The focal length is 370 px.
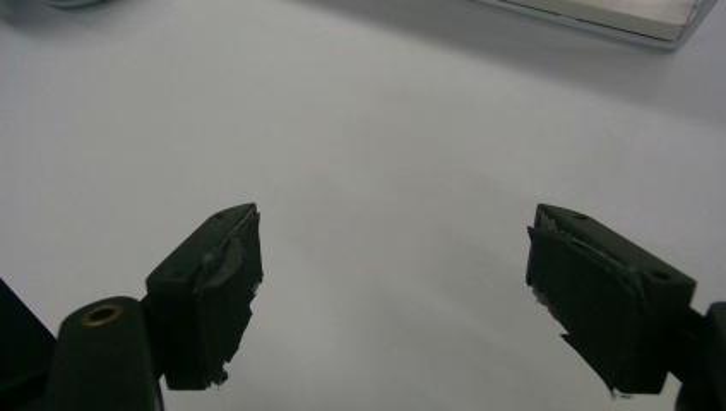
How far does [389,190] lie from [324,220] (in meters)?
0.037

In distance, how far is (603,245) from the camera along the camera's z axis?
7.3 cm

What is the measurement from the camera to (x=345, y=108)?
226mm

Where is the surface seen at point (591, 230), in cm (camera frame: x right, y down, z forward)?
(5.0, 0.5, 8.0)

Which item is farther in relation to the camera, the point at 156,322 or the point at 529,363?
the point at 529,363

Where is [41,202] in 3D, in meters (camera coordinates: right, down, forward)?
(-0.200, -0.001, 0.230)

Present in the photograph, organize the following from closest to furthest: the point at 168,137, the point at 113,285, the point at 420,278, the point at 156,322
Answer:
the point at 156,322 < the point at 420,278 < the point at 113,285 < the point at 168,137

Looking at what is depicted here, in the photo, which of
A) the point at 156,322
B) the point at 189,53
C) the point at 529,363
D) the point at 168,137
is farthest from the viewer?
the point at 189,53

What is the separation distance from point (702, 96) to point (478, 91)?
112 mm

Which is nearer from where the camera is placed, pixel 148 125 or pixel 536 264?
pixel 536 264

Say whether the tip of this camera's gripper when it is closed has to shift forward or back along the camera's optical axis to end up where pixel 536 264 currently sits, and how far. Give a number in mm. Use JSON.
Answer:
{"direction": "back", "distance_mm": 19}

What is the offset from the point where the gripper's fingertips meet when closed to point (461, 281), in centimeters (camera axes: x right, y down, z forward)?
(3.7, 2.9, 5.9)

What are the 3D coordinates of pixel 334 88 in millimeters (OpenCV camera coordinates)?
(-17, -74, 235)

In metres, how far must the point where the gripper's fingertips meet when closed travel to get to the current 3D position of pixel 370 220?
0.079

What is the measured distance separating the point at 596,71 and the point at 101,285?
0.976ft

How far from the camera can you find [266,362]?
16.8 centimetres

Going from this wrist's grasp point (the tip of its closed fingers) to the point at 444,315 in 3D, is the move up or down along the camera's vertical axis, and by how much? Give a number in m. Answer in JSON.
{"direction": "down", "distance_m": 0.043}

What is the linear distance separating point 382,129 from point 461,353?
0.411ft

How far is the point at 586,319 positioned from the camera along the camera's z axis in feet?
0.250

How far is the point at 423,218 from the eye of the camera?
0.187m

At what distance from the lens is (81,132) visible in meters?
0.254

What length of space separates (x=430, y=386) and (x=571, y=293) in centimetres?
9.4

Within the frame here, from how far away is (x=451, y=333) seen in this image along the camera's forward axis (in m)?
0.162

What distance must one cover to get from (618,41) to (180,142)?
10.66 inches

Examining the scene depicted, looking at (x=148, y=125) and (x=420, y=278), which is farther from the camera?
(x=148, y=125)

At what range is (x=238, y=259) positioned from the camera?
0.266 ft

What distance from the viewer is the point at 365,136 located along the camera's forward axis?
21.5 cm
